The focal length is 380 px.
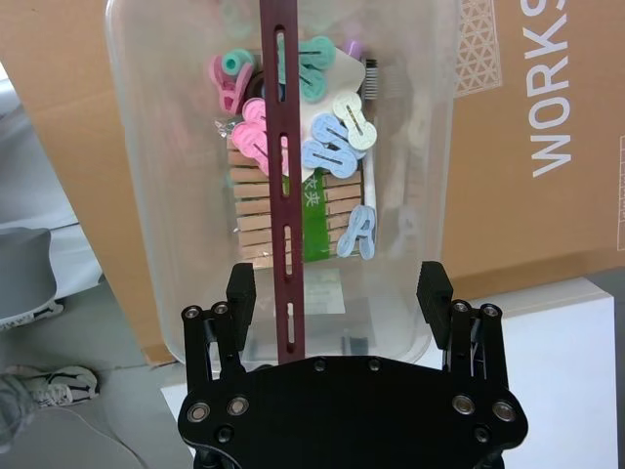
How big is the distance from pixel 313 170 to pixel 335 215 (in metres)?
0.056

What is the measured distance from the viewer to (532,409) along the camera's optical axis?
1.442 ft

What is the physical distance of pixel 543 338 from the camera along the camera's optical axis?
1.339ft

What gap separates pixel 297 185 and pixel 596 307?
1.202ft

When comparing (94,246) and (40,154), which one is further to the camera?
(40,154)

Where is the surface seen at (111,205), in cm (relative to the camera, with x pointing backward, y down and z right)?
(-41.1, -3.2, -21.5)

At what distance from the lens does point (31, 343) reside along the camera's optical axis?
1.057 metres

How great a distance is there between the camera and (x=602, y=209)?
39.2cm

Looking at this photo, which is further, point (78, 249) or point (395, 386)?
point (78, 249)

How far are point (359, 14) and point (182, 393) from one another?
43.2 cm

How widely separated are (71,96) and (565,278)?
1.815 feet

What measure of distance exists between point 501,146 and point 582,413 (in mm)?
329

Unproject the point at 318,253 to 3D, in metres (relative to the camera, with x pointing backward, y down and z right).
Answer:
(-0.392, 0.019, 0.008)

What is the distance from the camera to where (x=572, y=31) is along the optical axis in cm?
33.8

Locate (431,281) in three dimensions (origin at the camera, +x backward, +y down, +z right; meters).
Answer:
(-0.165, 0.020, 0.052)

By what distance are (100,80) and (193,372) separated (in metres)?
0.350

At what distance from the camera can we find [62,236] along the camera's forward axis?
569 mm

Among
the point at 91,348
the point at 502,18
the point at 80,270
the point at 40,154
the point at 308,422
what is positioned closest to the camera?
the point at 308,422

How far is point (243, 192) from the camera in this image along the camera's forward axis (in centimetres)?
35.8

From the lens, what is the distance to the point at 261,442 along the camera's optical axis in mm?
100

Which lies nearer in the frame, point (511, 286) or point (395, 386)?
point (395, 386)

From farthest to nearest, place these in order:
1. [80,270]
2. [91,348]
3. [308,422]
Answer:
[91,348]
[80,270]
[308,422]

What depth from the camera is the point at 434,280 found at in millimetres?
165
